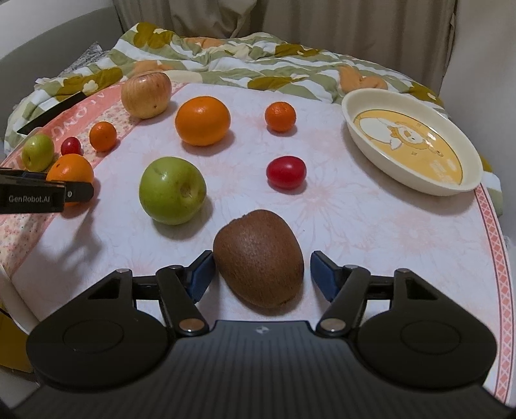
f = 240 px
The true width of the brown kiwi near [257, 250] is 2 inches.
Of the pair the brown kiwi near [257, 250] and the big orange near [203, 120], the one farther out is the big orange.
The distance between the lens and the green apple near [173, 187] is 6 inches.
